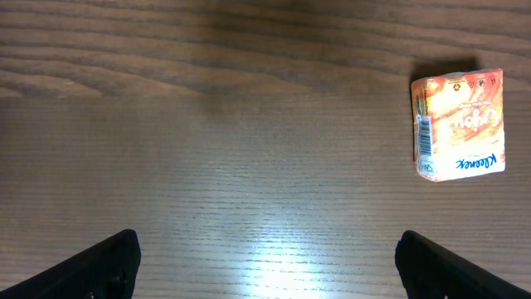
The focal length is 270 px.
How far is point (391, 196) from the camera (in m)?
0.221
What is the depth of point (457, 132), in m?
0.187
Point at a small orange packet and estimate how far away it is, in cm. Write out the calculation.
Pixel: (458, 98)
Endpoints: (456, 73), (461, 177)
Apparent span = √((461 - 456)² + (177 - 73)²) = 104 px
True span ≈ 7.4 cm
Depth = focal length · true span / apparent span = 270 · 7.4 / 104 = 19.2 cm
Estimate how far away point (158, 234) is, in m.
0.221
